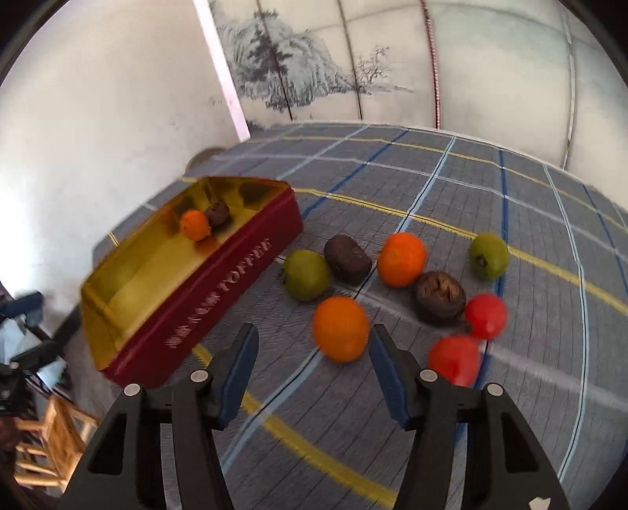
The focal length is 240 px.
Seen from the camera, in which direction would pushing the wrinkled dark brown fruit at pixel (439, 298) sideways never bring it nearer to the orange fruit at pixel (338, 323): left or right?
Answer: right
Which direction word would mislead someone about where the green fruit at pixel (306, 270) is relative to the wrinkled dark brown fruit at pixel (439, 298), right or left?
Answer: right
